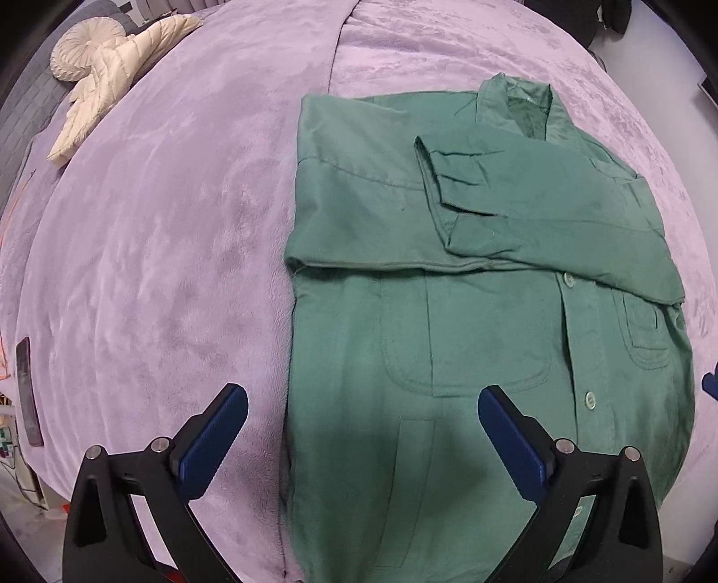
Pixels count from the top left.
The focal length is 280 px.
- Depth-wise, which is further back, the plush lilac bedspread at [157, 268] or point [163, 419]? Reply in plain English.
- That's the plush lilac bedspread at [157, 268].
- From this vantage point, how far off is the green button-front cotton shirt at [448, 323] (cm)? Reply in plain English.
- I'd estimate 19.3 centimetres.
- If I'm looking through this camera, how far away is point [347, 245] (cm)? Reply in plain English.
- Point [347, 245] sits about 20.3 centimetres away.
